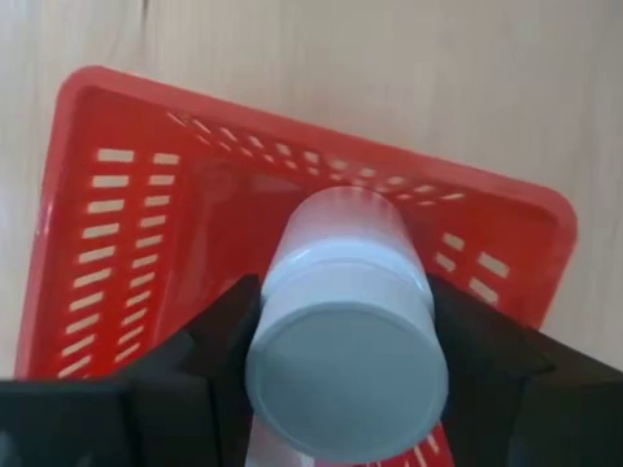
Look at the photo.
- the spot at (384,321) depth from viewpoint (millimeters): 71
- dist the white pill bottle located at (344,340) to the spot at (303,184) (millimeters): 79
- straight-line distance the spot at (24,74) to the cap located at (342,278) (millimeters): 147
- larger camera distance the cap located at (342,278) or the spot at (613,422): cap located at (342,278)
